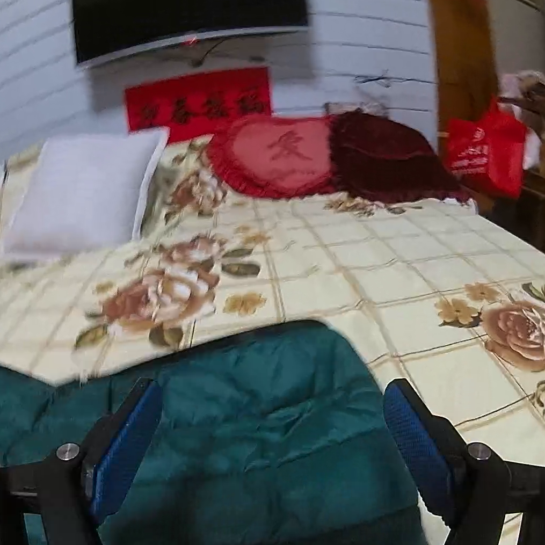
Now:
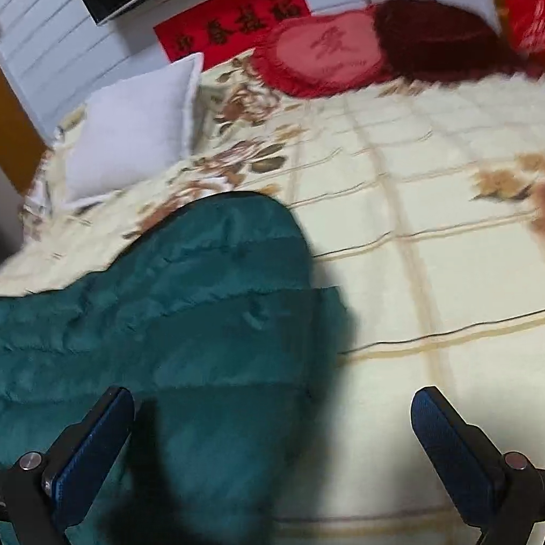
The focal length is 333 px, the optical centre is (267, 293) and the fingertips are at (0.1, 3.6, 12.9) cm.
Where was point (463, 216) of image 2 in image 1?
[437, 340]
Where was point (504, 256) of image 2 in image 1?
[472, 371]
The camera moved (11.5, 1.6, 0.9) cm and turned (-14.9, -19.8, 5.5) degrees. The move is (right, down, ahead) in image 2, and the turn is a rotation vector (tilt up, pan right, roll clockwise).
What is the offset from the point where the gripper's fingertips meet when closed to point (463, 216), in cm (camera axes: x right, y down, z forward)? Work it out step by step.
Same point in image 1: (437, 340)
Lens distortion: significant, but it mostly cancels in the depth
Without the rotation = (437, 340) rotated by (14.9, 19.8, -5.5) degrees = (624, 225)
Shift in x = 624 − 463 = 161 px
Pixels from centre = 624 − 267 = 357 px
Depth = (focal length × move right − pixels from centre × move ahead) ÷ shift = (333 × 11.5 − 357 × 0.9) ÷ 161 = (3829.5 − 321.3) ÷ 161 = 3508.2 ÷ 161 = 21.8 cm
Right of the camera ≈ 15.0 cm
Down from the camera ≈ -5.9 cm
Offset = (right, down, depth) − fingertips = (15.0, -5.9, 21.8) − (0.1, 3.6, 12.9) = (14.9, -9.5, 8.9) cm
Would closing now pinch that exact spot? no
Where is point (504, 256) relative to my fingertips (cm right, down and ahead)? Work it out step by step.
Same point in image 1: (472, 371)
Lens distortion: too large to triangulate
Estimated depth ≈ 17.8 cm
Right of the camera ≈ 15.6 cm
Down from the camera ≈ -2.5 cm
Offset = (right, down, depth) − fingertips = (15.6, -2.5, 17.8) − (0.1, 3.6, 12.9) = (15.5, -6.1, 4.9) cm
Would closing now pinch that exact spot? no
